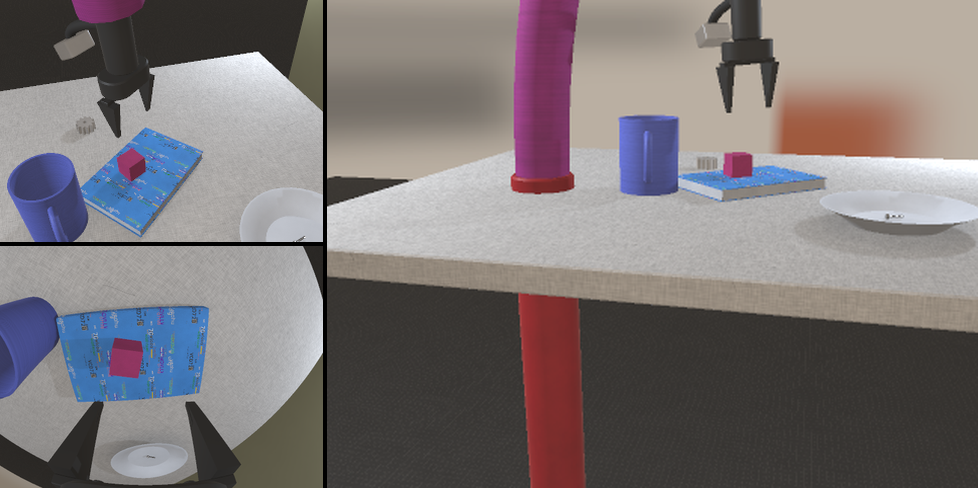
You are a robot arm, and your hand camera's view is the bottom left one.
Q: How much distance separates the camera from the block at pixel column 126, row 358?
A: 16.5 cm, roughly.
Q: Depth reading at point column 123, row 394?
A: Approximately 22.5 cm.
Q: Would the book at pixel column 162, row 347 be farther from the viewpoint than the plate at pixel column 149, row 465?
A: nope
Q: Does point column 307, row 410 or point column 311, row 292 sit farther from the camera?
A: Probably point column 307, row 410.
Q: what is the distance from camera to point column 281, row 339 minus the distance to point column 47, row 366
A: 5.1 cm, approximately.
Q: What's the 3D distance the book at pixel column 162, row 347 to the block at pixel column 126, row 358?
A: 5.3 cm
